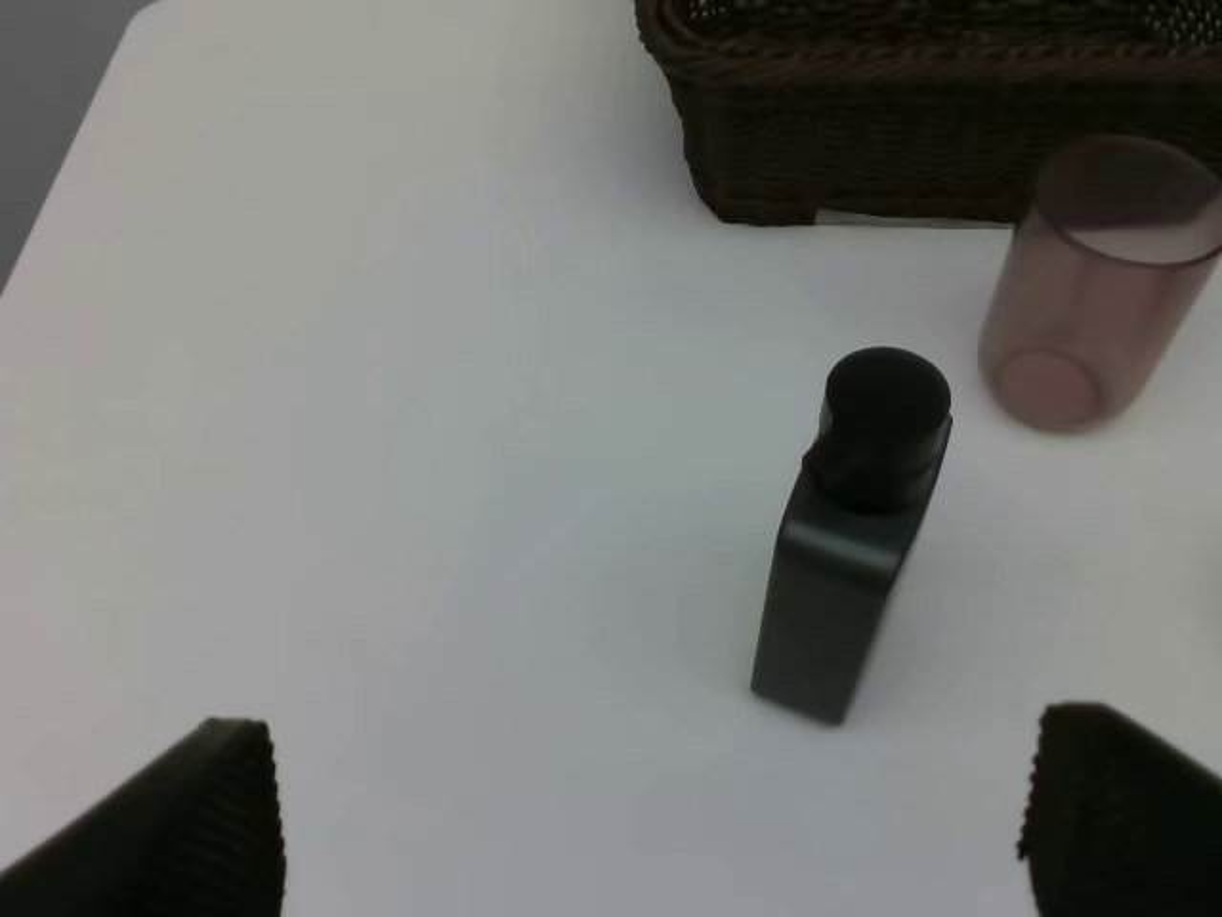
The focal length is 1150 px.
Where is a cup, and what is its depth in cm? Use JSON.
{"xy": [1098, 289], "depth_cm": 37.9}
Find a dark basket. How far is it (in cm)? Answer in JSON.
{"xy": [917, 115], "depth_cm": 45.1}
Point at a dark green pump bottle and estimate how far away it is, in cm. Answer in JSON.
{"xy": [850, 572], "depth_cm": 29.9}
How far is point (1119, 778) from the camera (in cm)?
10.2
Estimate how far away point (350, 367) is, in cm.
46.6
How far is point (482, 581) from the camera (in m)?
0.411
